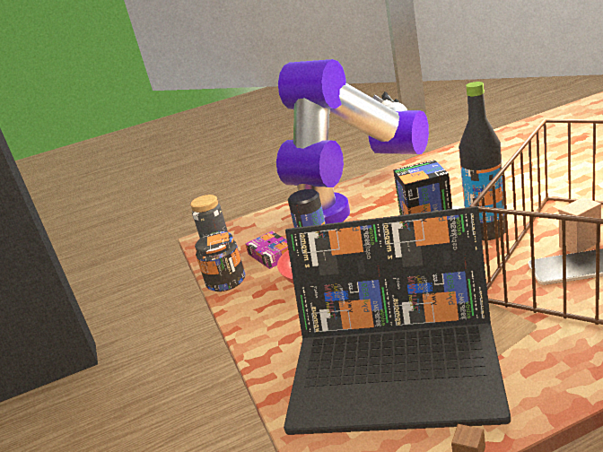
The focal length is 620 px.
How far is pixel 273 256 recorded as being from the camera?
1.264 metres

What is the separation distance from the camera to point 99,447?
6.073 ft

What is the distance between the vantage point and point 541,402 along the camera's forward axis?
2.655 ft

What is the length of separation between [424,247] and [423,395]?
8.90 inches

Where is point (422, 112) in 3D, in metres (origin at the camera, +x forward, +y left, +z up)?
(1.457, -0.287, 0.270)

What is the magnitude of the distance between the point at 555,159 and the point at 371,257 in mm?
723

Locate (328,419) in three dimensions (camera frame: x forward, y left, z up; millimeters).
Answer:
(844, -38, -266)

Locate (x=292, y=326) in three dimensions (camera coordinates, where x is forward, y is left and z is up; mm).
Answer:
(1074, 15, -176)

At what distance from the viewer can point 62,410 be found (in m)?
2.042

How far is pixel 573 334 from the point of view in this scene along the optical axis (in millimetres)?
910

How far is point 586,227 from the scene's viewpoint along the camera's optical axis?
1076 mm

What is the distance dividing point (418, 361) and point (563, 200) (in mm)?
568

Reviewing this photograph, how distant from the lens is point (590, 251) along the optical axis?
42.34 inches

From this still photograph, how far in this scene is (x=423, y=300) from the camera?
96.7 cm

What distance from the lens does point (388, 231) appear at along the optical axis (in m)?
0.958

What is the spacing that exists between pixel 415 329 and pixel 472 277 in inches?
4.82

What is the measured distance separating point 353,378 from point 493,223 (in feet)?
1.509
